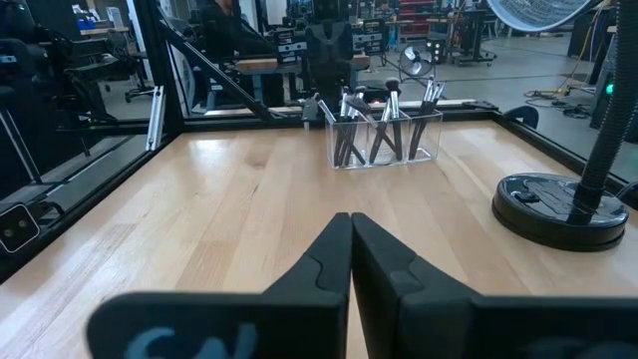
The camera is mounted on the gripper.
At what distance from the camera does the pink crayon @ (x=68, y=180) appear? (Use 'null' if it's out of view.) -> null
